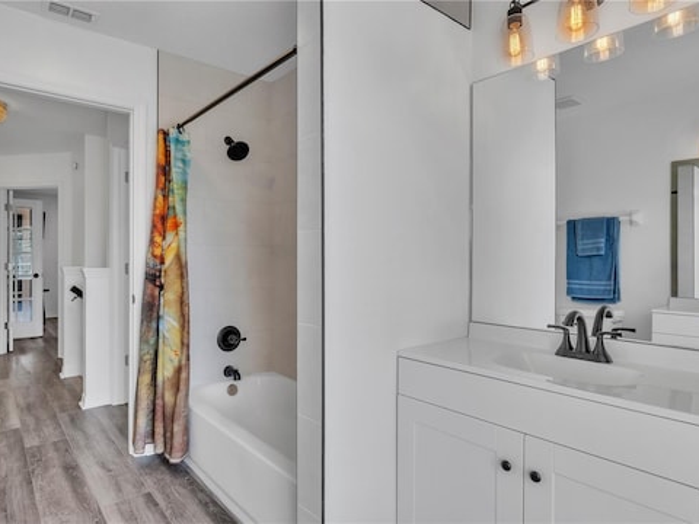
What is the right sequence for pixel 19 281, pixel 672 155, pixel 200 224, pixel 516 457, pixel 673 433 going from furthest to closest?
pixel 19 281 > pixel 200 224 > pixel 672 155 > pixel 516 457 > pixel 673 433

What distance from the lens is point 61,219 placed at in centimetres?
497

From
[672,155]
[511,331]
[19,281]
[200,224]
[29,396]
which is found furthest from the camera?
[19,281]

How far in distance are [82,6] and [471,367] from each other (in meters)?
2.40

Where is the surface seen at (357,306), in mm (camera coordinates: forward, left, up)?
(1592, -25, -153)

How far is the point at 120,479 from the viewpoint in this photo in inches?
91.2

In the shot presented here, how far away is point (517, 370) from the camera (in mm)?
1479

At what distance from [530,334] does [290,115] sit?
6.28 feet

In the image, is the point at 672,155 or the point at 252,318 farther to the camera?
the point at 252,318

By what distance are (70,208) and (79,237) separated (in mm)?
434

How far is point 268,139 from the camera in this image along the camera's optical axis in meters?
3.08

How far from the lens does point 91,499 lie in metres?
2.12

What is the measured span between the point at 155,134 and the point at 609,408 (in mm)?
2542

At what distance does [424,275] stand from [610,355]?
27.3 inches

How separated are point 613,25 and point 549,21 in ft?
0.76

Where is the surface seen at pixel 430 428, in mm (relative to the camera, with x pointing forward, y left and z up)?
(1586, -271, -566)

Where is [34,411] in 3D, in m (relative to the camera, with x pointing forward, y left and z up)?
(3.26, 2.32, -1.10)

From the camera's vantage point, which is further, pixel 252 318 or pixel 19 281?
pixel 19 281

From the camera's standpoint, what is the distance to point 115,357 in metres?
3.52

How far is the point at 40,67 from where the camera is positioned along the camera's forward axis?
224 centimetres

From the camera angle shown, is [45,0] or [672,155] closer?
[672,155]

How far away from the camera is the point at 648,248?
5.49 feet

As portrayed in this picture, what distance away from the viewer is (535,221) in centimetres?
191
